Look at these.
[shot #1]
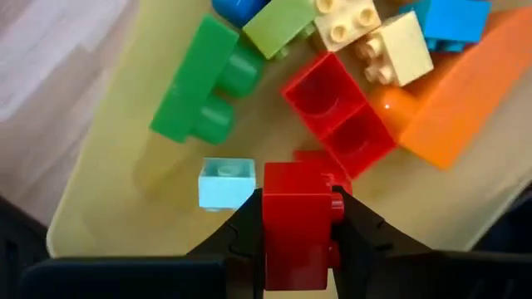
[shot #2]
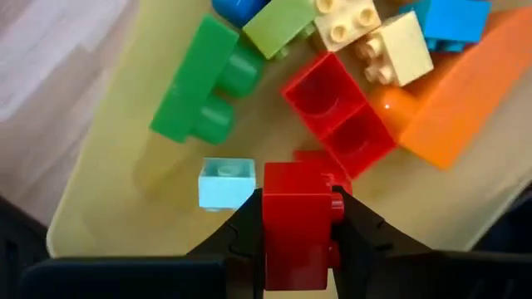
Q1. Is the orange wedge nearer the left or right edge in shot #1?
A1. right

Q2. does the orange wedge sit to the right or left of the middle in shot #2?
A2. right

